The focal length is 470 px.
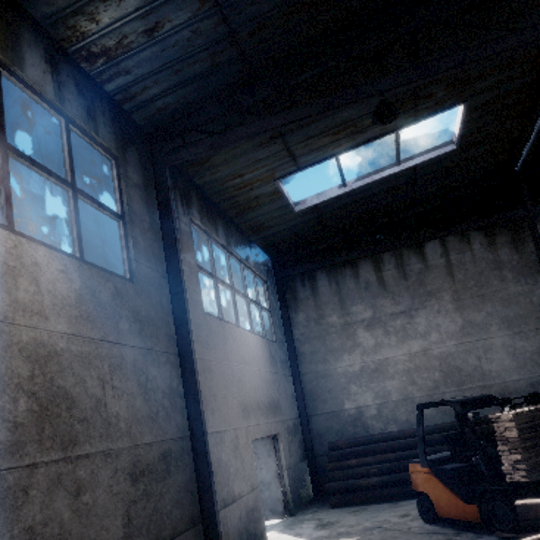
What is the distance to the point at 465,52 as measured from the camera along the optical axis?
7.65 meters

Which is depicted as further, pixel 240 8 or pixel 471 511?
pixel 471 511

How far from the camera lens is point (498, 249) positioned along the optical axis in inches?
572

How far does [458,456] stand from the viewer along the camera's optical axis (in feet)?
28.6

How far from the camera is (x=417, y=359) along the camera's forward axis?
1429 centimetres

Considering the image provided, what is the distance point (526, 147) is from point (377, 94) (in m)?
8.00

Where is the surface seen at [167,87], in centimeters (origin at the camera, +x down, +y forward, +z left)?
(-281, 811, 165)

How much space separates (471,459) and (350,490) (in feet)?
13.8

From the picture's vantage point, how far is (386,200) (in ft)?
47.5

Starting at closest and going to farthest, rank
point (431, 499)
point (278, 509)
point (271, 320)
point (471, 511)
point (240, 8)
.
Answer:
point (240, 8), point (471, 511), point (431, 499), point (278, 509), point (271, 320)

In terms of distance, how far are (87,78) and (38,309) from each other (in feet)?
13.0

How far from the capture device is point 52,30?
22.0 ft

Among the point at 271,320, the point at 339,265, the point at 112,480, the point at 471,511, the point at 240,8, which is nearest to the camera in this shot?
the point at 112,480

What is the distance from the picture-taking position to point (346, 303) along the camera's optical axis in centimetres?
1537

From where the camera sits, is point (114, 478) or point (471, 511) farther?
point (471, 511)

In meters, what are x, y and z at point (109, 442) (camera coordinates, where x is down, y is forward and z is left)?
(2.05, 5.30, 1.90)

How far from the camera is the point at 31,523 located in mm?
3930

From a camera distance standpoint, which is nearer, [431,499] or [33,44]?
[33,44]

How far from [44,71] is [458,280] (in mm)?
12239

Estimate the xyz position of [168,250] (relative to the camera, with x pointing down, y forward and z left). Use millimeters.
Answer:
(-262, 8225, 1740)

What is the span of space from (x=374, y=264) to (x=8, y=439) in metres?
12.9

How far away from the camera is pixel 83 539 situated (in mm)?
4431

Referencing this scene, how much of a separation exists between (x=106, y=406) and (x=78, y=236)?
217cm
